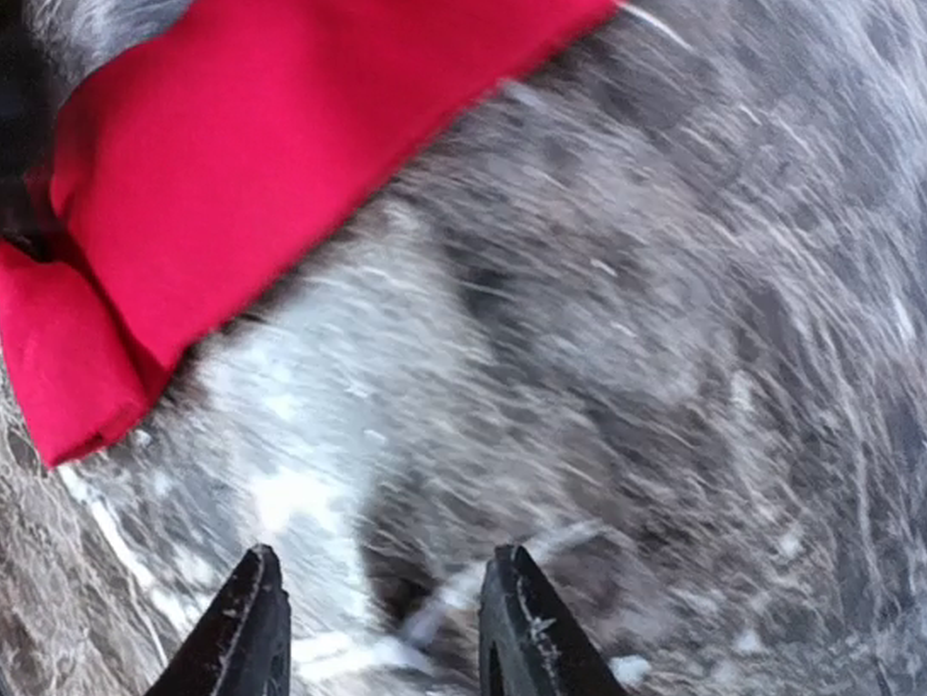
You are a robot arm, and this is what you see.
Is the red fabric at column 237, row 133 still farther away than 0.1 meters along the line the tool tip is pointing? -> no
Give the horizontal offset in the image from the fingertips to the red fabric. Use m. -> 0.032 to the left
